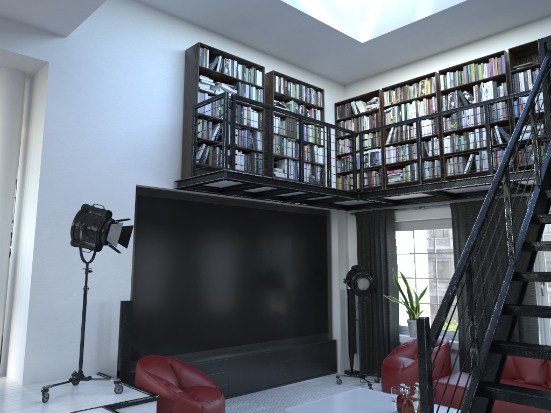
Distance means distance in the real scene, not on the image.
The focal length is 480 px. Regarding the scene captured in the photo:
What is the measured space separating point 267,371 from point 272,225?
6.23 feet

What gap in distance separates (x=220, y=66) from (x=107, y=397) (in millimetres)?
3787

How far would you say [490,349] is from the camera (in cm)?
239

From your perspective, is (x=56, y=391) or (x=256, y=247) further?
(x=256, y=247)

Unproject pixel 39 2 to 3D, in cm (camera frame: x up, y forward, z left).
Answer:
(162, 416, 206)

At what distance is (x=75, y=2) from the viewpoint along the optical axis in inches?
164

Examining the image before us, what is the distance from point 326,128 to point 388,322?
2901 mm

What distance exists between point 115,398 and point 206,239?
234cm

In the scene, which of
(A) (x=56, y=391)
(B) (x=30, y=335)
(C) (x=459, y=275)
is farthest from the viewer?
(B) (x=30, y=335)

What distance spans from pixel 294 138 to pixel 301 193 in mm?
789

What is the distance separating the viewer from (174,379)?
4.47m

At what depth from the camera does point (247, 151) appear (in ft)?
19.9

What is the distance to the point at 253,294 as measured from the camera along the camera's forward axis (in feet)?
20.4

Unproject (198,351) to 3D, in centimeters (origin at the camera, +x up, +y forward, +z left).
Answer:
(-192, 555, 90)

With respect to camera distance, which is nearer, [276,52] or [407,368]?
[407,368]

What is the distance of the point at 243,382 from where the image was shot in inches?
231

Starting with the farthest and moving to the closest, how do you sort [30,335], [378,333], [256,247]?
[378,333]
[256,247]
[30,335]

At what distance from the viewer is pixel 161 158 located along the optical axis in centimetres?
539

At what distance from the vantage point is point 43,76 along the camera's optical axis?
15.5ft

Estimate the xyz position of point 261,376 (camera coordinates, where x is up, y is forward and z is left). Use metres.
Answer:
(-2.40, 6.07, 0.18)

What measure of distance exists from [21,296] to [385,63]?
557 centimetres

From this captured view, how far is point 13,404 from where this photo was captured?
362cm

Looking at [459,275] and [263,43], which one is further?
[263,43]
